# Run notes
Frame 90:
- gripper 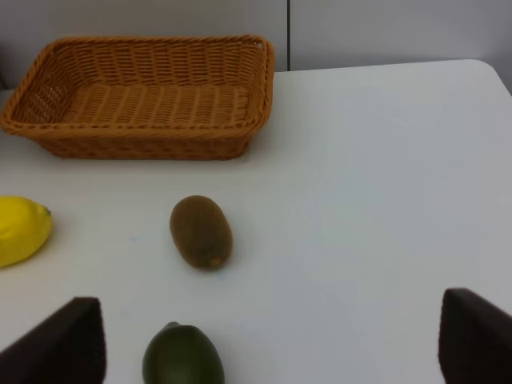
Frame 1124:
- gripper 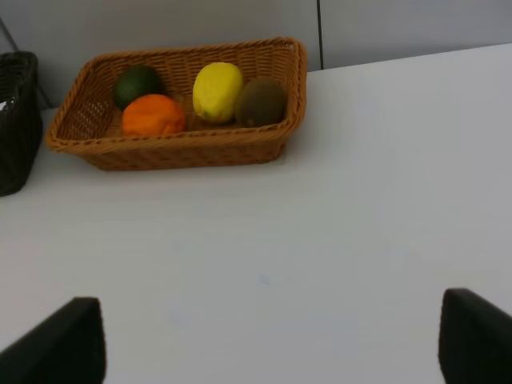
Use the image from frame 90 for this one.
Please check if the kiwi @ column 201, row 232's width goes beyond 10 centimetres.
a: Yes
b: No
b
